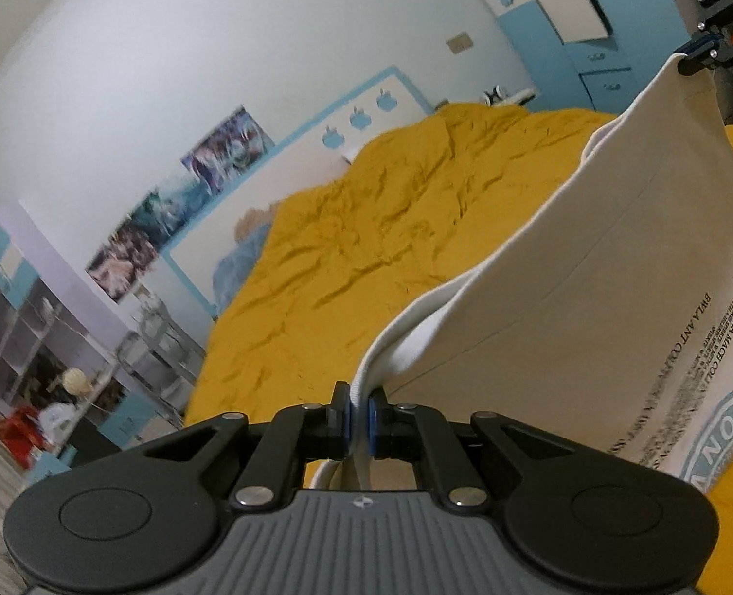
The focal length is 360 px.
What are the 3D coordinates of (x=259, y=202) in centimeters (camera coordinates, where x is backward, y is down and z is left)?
(-176.1, -48.9, 55.1)

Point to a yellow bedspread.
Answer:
[361,233]

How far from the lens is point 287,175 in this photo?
1.743m

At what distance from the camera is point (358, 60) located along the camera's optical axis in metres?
1.634

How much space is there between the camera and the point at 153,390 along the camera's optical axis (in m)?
1.598

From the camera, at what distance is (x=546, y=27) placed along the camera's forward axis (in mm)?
1344

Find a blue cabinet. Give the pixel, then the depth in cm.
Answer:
(604, 67), 124.7 cm

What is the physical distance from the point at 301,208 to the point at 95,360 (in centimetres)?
151.3

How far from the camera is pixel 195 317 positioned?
75.55 inches

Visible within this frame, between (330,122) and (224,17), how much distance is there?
883 mm

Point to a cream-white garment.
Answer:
[604, 271]

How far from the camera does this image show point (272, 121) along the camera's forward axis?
166.8cm

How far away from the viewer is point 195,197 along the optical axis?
1713 millimetres

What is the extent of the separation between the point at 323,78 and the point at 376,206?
95.5 cm

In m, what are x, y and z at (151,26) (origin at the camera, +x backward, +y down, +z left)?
(-1.292, -1.499, 1.163)

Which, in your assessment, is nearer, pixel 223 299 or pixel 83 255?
pixel 223 299

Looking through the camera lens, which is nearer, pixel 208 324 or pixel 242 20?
pixel 242 20

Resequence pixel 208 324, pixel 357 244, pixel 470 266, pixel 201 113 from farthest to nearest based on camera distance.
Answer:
pixel 208 324 > pixel 201 113 > pixel 357 244 > pixel 470 266

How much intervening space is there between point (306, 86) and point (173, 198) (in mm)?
916

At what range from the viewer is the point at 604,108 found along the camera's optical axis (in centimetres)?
148.0
